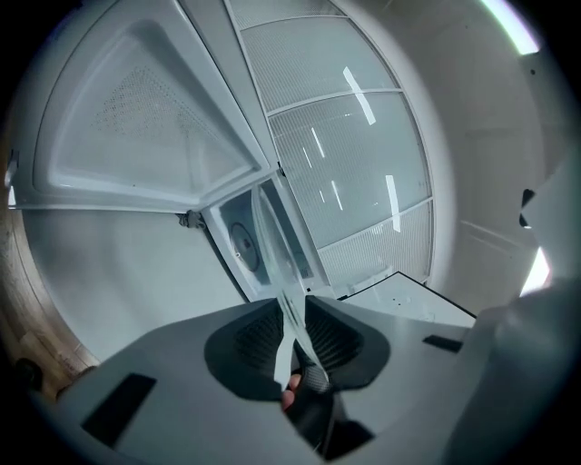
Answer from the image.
Of point x=314, y=288 and point x=163, y=222, the one nearer the lens is point x=163, y=222.
As the crow flies, point x=271, y=123 to point x=222, y=324 is 1074 mm.
Between point x=352, y=321 and point x=406, y=152, the one more in the foreground is point x=352, y=321.
From the viewpoint of this photo, point x=271, y=123 is 782 mm away.
The nearer to the camera, of point x=222, y=324 and point x=206, y=228, is point x=222, y=324.
Going straight from point x=352, y=321 to point x=406, y=152 covers 1407 mm.
